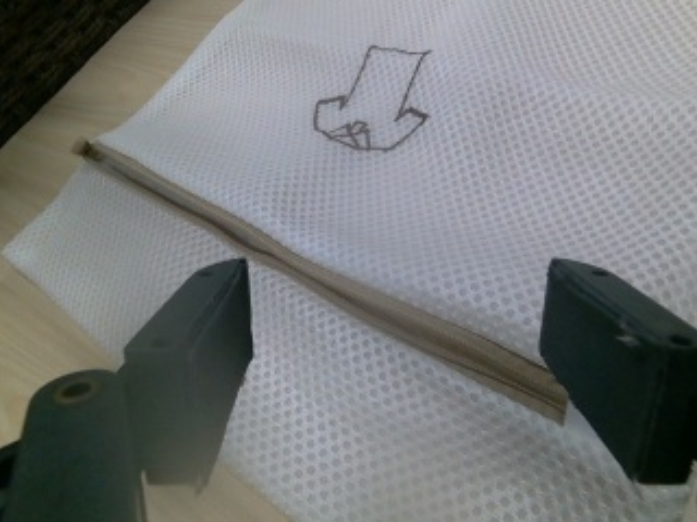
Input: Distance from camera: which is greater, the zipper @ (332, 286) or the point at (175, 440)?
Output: zipper @ (332, 286)
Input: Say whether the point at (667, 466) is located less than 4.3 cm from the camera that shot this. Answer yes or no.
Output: No
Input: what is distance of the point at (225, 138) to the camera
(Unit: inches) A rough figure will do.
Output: 10
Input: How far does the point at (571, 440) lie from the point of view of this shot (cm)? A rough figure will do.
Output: 13
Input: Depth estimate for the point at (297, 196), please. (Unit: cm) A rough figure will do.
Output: 20
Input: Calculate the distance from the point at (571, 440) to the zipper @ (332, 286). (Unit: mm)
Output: 92
